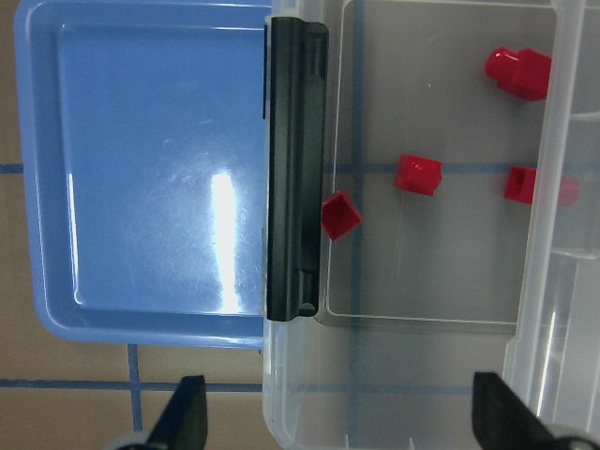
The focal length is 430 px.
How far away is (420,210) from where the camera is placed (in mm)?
425

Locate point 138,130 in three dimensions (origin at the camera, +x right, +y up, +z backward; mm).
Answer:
(-159, 90, -416)

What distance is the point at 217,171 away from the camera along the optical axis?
1.388ft

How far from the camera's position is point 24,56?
39.4cm

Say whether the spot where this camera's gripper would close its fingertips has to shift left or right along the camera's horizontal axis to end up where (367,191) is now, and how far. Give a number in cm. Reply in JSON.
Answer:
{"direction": "right", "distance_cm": 5.0}

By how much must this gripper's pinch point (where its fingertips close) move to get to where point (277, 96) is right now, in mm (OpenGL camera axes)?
(-28, 136, -103)

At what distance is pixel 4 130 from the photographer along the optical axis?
415mm

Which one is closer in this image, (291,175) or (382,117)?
(291,175)

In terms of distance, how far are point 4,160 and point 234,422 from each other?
1.181 ft

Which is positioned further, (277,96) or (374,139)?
(374,139)

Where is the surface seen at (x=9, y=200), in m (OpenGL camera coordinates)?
(-0.292, 0.024, -0.429)

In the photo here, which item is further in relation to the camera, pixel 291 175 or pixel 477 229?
pixel 477 229

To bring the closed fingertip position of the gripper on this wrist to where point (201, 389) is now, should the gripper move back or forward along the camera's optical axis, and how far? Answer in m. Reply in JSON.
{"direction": "back", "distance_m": 0.022}

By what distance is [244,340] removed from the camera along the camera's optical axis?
43.9 centimetres

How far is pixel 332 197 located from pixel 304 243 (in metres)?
0.136

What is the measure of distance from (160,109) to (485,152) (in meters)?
0.312

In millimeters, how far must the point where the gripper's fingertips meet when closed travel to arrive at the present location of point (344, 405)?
328

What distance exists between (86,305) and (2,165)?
162mm

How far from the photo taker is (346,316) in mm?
448

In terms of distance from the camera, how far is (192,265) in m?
0.442

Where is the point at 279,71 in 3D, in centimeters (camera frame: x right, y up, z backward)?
(-1.5, 9.2, -26.1)

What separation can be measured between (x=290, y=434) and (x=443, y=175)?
268 mm

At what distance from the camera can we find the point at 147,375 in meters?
0.472

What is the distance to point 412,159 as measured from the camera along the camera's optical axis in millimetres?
406
